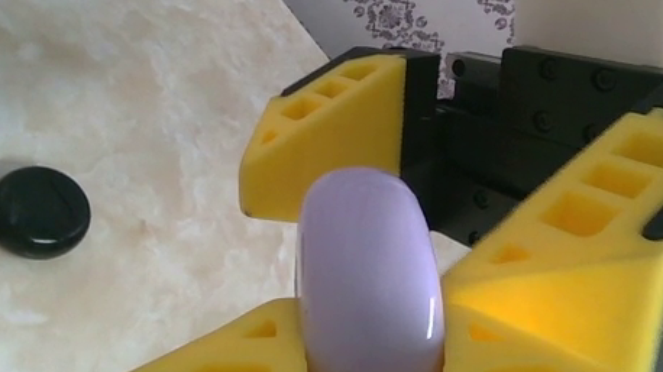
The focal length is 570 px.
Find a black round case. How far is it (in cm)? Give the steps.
Location: (38, 212)
Opposite edges: (37, 167), (37, 258)
Apparent span = 258 - 167 = 91 px
Real span ≈ 4.7 cm
Distance from the camera = focal length × real span / apparent span = 570 × 4.7 / 91 = 29.4 cm
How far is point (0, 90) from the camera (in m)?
0.320
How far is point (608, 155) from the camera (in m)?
0.111
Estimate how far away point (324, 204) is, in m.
0.084
